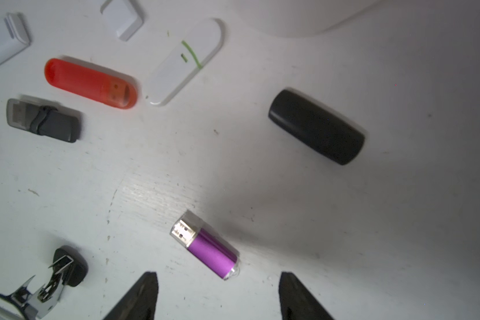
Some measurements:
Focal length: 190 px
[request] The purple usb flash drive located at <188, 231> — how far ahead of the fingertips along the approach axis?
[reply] 1.5 in.
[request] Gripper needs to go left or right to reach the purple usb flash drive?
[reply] Left.
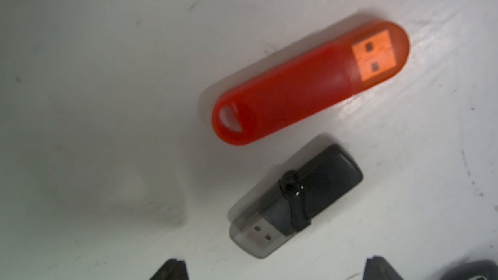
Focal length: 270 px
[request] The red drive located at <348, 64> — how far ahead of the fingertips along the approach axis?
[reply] 0.6 in.
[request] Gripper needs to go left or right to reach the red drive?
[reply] Right.
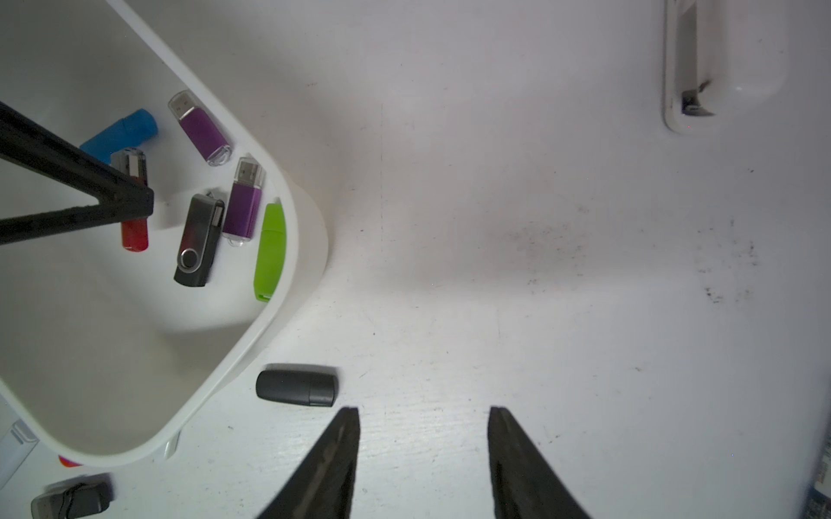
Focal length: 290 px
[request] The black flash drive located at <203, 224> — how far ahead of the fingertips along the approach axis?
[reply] 4.4 in.
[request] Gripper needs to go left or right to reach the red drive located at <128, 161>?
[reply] Left.
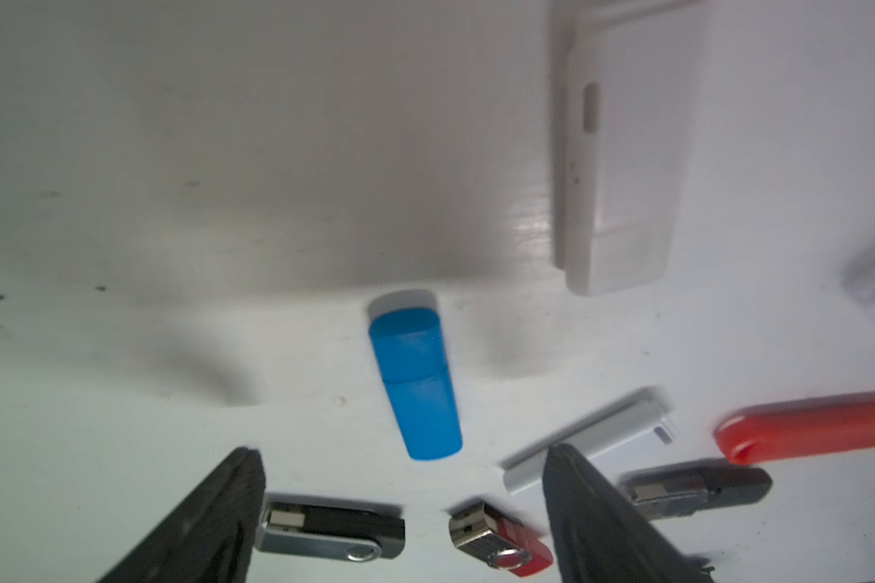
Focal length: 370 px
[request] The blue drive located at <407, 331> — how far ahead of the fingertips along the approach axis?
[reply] 0.3 in.
